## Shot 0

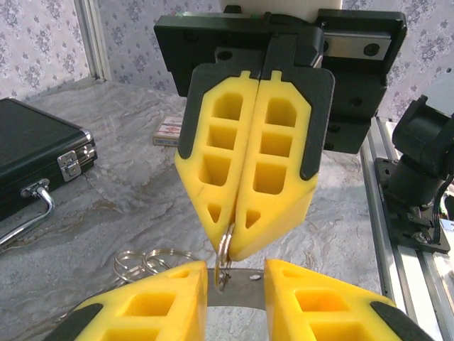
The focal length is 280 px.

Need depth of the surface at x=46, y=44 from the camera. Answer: 0.649 meters
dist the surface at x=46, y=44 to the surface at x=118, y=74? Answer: 0.199 meters
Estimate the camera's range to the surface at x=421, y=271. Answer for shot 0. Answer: 0.326 meters
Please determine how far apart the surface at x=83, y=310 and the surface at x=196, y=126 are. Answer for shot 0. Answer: 0.064 meters
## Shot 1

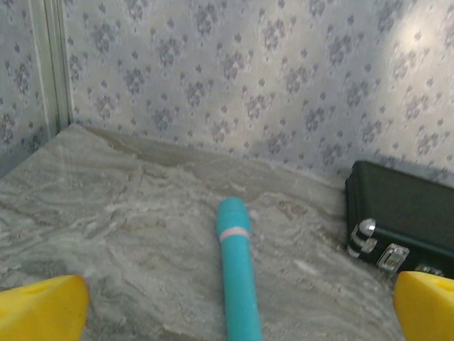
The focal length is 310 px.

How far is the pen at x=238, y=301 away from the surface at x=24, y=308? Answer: 0.257 meters
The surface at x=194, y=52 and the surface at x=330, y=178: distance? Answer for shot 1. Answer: 0.350 meters
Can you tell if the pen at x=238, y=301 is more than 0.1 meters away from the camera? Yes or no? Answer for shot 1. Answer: Yes
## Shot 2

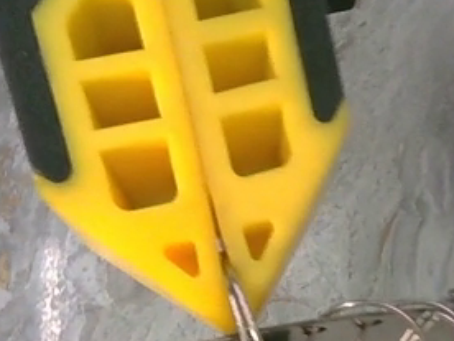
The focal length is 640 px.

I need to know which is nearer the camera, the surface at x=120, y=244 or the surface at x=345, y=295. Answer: The surface at x=120, y=244
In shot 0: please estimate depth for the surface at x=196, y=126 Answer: 0.101 meters
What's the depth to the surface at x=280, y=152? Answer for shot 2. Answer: 0.110 meters
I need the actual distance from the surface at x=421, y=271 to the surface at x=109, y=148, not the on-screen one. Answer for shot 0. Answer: 0.491 meters
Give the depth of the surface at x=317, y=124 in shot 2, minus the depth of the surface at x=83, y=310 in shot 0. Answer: 0.041 meters
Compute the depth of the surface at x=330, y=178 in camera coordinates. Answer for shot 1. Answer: 0.604 meters
